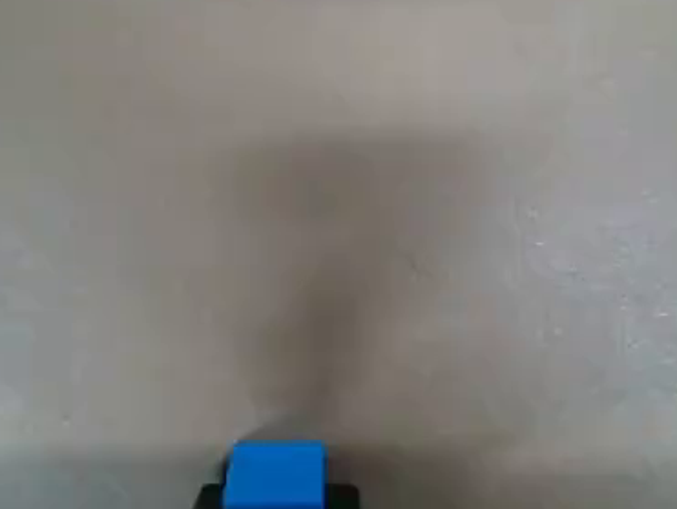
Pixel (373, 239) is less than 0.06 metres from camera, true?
no

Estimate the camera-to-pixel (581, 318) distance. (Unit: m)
roughly 0.140 metres

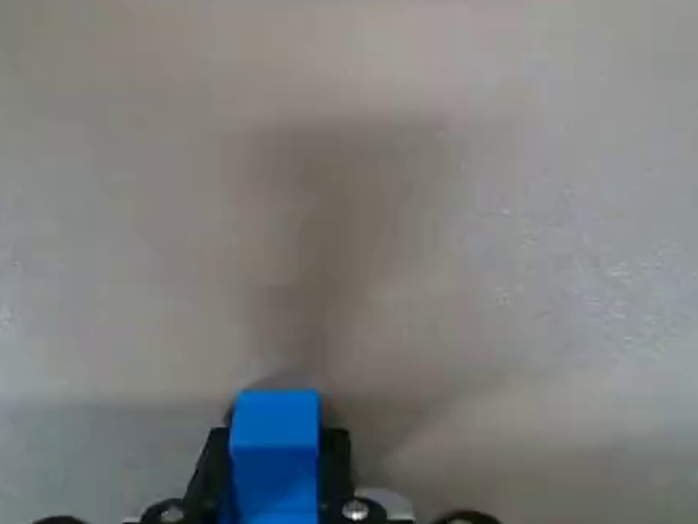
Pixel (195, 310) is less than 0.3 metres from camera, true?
yes

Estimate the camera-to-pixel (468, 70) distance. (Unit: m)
roughly 0.124 metres

